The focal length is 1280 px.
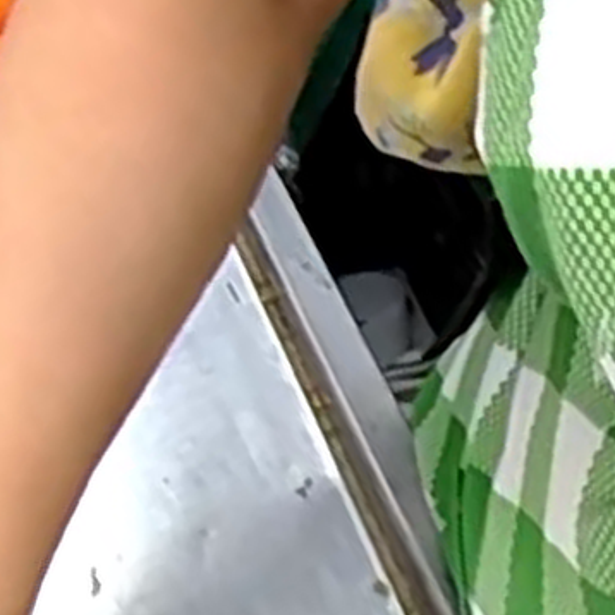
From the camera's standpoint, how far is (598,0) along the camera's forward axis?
0.205 m

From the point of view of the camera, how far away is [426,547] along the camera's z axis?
466 millimetres

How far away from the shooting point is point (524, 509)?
33.8 centimetres

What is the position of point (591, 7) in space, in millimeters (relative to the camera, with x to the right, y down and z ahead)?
(45, -48, 206)

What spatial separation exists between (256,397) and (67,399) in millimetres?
216

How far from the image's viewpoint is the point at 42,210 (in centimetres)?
29.6

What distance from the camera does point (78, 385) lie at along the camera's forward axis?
305 mm

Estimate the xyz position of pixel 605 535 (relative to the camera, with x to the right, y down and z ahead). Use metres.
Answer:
(0.062, 0.047, 0.280)

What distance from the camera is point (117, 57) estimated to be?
30.2cm

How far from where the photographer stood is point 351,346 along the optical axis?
1.686 feet

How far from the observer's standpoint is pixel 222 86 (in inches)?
12.70

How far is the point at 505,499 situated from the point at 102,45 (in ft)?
0.532

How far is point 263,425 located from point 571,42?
0.319 meters

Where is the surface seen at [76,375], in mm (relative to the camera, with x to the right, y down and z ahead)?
(-55, 16, 305)

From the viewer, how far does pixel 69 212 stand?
299 millimetres
